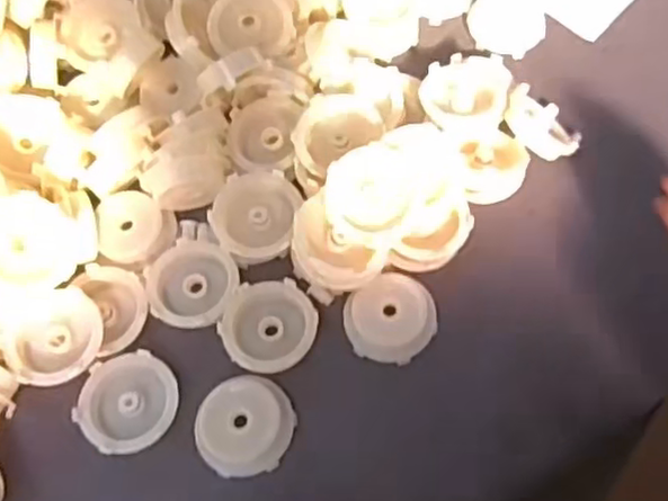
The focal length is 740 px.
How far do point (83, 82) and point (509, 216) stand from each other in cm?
29.7

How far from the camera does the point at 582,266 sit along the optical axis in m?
0.446

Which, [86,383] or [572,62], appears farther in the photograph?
[572,62]

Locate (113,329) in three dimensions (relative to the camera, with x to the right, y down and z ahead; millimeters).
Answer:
(-130, 47, 454)

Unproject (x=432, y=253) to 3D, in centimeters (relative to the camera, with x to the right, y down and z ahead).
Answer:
(5.9, 0.2, 43.7)

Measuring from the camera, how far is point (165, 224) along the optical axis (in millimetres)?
471

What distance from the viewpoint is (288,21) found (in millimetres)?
489

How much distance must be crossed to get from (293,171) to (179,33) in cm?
12.0

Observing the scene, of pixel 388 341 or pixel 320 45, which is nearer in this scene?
pixel 388 341

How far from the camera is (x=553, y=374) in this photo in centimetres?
43.3

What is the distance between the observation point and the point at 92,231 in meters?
0.456

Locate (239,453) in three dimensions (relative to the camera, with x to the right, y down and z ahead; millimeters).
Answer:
(-51, 111, 415)

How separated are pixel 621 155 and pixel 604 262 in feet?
0.246

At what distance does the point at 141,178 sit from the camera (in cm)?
46.4

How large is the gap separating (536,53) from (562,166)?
0.316 feet

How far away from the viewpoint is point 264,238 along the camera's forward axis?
455 millimetres

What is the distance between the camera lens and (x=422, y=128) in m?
0.436

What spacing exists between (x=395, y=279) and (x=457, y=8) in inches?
8.76

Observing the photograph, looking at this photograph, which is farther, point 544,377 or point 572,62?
point 572,62

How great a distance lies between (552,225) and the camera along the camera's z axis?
462mm

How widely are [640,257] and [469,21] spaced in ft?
0.695
